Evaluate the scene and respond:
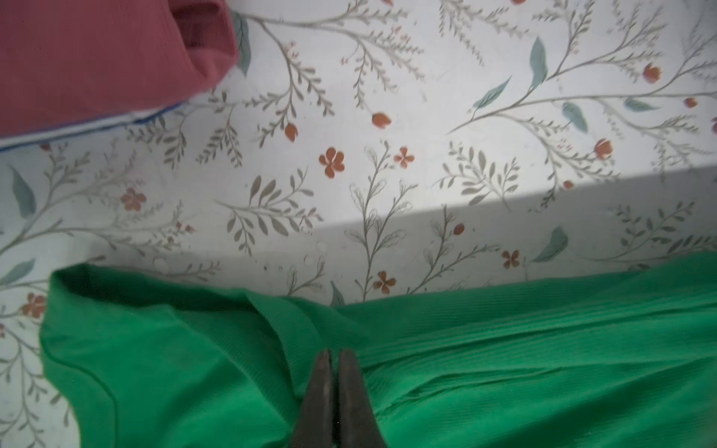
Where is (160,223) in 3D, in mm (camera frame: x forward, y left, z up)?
(158, 112, -1)

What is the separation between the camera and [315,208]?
0.517 feet

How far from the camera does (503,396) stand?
0.151 metres

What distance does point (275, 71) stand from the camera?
155 mm

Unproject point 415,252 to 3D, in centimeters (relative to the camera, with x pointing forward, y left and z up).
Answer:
(15.9, -4.8, -1.8)

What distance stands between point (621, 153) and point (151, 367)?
12.18 inches

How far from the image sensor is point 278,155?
0.156 m

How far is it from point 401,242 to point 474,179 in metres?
0.059

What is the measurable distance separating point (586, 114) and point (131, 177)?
0.286m

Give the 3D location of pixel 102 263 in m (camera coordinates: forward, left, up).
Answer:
(0.159, 0.150, -0.024)

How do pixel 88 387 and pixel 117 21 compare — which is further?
pixel 88 387

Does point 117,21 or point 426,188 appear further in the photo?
point 426,188

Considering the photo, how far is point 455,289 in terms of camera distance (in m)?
0.160

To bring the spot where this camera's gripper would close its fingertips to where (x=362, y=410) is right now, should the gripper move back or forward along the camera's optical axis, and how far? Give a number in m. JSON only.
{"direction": "back", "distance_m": 0.030}

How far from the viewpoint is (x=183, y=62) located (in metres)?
0.108

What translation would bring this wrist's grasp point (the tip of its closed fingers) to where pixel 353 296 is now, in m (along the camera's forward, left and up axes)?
(0.065, -0.010, 0.006)

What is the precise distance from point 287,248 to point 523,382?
0.533 feet

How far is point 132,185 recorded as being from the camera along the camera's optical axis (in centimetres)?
15.7

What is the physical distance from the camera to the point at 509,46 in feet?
0.505

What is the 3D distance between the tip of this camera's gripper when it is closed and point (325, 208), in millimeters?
87

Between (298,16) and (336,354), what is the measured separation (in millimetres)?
187

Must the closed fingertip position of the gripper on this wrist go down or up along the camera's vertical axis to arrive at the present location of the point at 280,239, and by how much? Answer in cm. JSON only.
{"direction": "up", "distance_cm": 4.1}

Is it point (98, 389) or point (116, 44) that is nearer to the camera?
point (116, 44)

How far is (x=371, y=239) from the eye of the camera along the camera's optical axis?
15.8 cm

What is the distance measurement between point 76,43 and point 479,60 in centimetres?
19.9
